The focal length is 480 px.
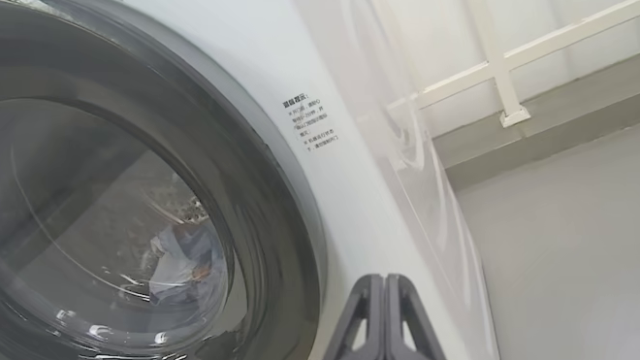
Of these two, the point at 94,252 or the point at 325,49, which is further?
the point at 94,252

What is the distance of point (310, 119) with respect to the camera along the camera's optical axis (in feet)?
1.235

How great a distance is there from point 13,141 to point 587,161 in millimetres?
936

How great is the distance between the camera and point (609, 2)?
3.240 feet

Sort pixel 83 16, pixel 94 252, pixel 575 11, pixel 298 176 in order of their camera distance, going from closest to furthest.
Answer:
pixel 83 16 → pixel 298 176 → pixel 94 252 → pixel 575 11

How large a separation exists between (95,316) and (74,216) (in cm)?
11.7

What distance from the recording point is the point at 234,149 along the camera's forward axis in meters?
0.356

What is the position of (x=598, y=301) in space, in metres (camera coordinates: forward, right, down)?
(0.615, 0.385, 0.167)

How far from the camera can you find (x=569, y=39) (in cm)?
100.2

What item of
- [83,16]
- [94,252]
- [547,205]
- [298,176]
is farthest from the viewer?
[547,205]

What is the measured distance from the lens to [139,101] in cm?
36.7

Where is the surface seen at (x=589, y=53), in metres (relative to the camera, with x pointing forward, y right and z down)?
(1.070, 0.628, -0.297)

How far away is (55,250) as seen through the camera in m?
0.571

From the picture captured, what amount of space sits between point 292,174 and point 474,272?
393 millimetres

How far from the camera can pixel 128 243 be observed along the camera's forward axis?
561 mm

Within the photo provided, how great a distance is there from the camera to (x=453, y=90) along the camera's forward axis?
3.616 ft

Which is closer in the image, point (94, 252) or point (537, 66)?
point (94, 252)

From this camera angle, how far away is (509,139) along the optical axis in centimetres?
103.5

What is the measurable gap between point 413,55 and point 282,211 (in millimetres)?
842

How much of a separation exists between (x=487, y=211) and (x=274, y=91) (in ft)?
2.318

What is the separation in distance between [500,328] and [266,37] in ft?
1.764

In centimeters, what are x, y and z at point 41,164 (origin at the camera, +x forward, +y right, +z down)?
(51.3, -28.1, -1.5)
